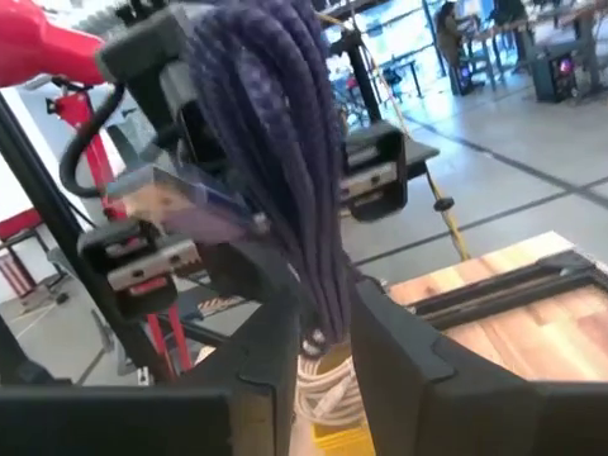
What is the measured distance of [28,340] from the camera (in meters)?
4.142

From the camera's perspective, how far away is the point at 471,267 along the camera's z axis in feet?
2.628

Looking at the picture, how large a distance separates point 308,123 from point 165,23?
0.165m

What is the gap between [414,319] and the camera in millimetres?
83

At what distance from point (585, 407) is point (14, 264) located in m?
6.371

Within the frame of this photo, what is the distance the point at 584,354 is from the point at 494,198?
2795 mm

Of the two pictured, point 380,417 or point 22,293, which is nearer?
point 380,417

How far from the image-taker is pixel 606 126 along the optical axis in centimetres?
350.2

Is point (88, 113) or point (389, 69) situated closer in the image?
point (88, 113)

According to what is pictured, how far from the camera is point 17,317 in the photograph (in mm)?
4991

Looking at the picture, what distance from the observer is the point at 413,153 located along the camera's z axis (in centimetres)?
118.9

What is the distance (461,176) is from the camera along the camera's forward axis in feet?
12.435

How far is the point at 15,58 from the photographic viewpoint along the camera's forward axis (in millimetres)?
422

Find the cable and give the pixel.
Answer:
(279, 139)

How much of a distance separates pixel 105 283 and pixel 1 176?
19.251ft

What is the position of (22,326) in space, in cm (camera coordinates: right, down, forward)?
(-336.5, 117.2, 470.0)

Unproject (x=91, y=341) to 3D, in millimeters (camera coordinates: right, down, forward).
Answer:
(-1860, 993, 3487)

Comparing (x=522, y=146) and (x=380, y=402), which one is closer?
(x=380, y=402)
